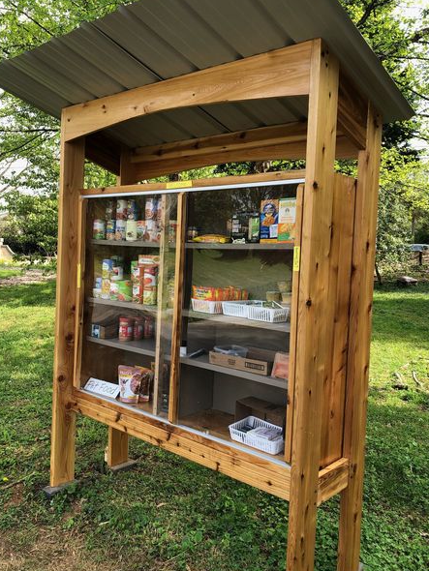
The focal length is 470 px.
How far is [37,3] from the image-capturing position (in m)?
6.00

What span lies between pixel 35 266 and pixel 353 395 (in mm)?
10096

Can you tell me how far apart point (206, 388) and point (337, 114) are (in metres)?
1.76

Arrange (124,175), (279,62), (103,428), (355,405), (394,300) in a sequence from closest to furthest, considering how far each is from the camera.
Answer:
(279,62) < (355,405) < (124,175) < (103,428) < (394,300)

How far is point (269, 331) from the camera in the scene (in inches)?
100

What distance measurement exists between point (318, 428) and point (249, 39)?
1.76m

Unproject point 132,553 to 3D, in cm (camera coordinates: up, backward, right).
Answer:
(-151, -266, -46)

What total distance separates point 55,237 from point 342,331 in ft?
27.8

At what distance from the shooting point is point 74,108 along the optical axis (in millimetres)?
3054

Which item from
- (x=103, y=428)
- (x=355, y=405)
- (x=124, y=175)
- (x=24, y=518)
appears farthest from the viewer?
(x=103, y=428)

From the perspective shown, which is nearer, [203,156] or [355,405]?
[355,405]

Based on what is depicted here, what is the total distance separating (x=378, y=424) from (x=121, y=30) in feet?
13.1

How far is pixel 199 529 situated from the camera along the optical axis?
9.35 feet

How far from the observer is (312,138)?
78.0 inches

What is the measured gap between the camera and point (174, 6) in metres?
1.96

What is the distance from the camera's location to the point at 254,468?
7.35 feet

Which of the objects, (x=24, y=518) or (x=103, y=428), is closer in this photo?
(x=24, y=518)

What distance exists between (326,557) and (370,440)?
166cm

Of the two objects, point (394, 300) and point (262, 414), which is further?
point (394, 300)

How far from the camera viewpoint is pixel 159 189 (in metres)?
2.71

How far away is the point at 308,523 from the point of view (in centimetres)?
208

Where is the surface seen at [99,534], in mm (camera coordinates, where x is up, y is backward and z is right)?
(-1486, -2818, -687)

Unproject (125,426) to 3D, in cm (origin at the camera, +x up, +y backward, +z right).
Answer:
(-86, -289, -55)
